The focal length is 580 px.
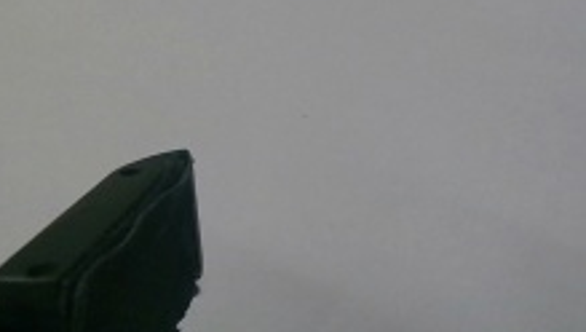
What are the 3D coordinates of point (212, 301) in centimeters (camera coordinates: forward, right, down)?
(15.7, -2.0, 3.5)

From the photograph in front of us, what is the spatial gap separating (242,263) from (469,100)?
95 millimetres

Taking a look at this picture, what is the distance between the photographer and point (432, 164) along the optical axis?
0.584ft

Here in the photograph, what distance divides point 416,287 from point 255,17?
0.15 metres

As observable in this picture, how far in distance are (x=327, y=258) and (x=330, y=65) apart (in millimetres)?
86

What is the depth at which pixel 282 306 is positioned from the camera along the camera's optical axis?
15.2 centimetres

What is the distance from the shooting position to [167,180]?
0.09 metres

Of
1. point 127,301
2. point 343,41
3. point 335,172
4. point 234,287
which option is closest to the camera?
point 127,301

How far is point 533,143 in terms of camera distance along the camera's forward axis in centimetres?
17.8

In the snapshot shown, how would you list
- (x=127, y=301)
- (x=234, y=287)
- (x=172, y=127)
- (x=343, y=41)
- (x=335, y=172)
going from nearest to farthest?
(x=127, y=301) < (x=234, y=287) < (x=335, y=172) < (x=172, y=127) < (x=343, y=41)

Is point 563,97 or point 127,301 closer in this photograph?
point 127,301

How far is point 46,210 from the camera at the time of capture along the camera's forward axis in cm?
18.9

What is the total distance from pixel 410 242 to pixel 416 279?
0.01m

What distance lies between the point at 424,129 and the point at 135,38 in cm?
13.0

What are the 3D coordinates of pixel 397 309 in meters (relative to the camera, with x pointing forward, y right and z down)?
(0.146, 0.027, 0.036)

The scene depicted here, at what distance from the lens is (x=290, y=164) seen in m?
0.19

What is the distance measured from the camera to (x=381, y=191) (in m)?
0.17

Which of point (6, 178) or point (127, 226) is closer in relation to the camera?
point (127, 226)

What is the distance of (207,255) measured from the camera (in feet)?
0.55

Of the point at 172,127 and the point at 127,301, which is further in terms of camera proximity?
the point at 172,127

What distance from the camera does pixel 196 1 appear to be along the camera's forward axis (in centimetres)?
26.4

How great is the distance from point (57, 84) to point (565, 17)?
0.20 m

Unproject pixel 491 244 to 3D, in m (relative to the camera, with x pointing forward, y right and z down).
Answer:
(0.154, 0.054, 0.022)
